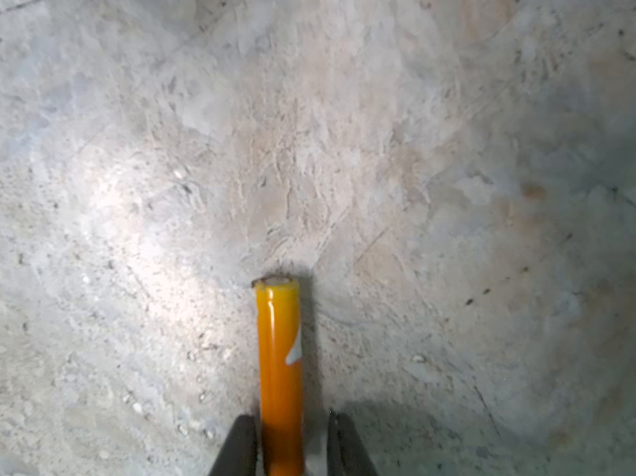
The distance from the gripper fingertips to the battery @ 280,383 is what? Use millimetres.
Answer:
16 mm from the fingertips.
